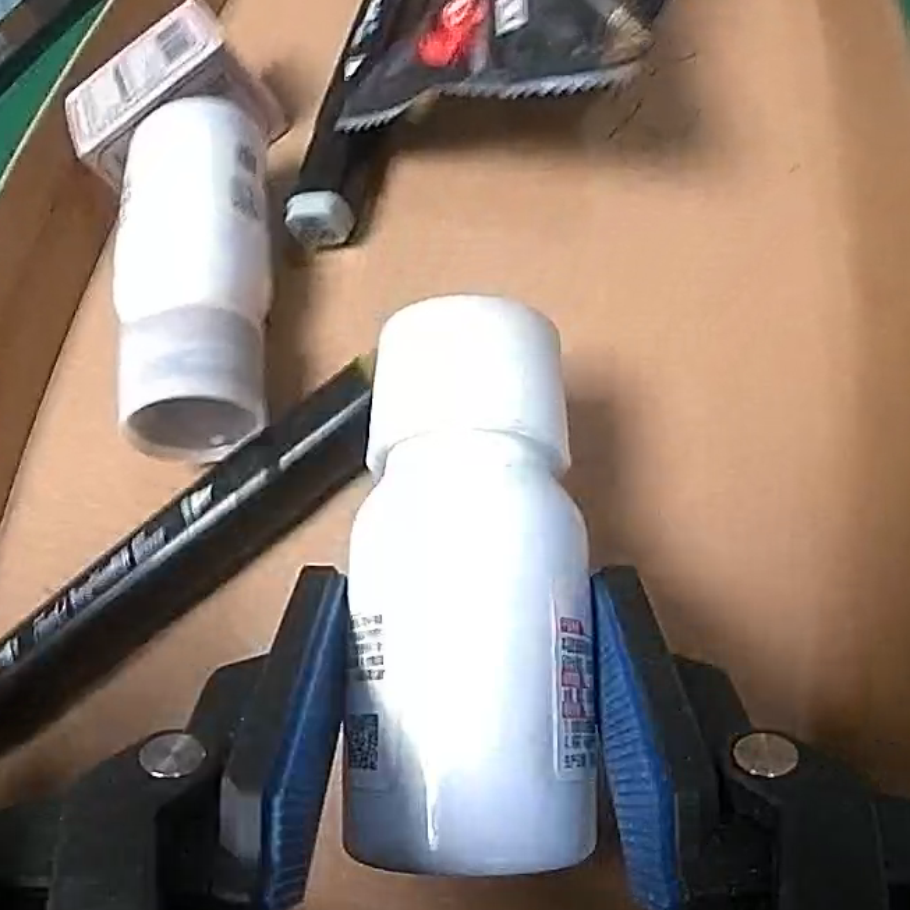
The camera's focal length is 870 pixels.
Input: With a horizontal ruler's zero at the left edge of the photo, which has the larger reading, the black marker at (173,551) or the small white bottle at (467,577)?
Options: the black marker | the small white bottle
Output: the small white bottle
Input: If objects are stored in an array ordered by image column, with index 0 at the left, which gets the last index: the black marker at (173,551) or the small white bottle at (467,577)?
Options: the black marker | the small white bottle
Output: the small white bottle
